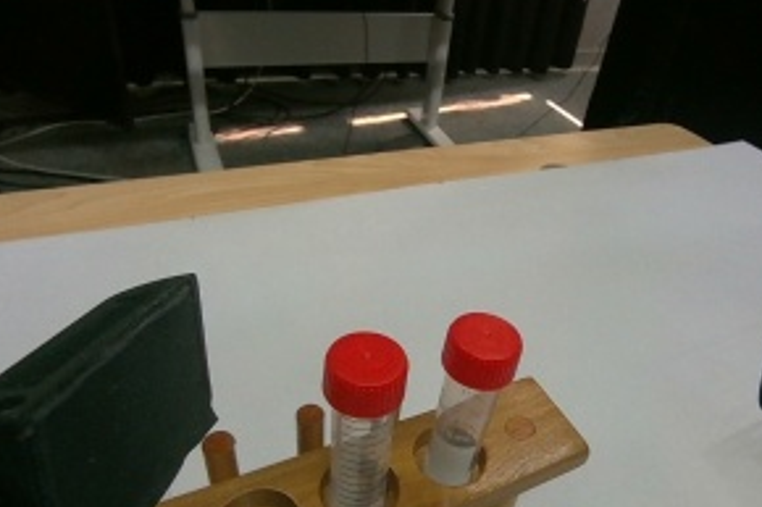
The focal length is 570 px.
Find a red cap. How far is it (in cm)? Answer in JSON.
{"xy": [366, 361], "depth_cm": 14.0}
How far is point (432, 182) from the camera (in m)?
0.525
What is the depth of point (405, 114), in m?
2.088
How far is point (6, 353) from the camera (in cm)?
28.8
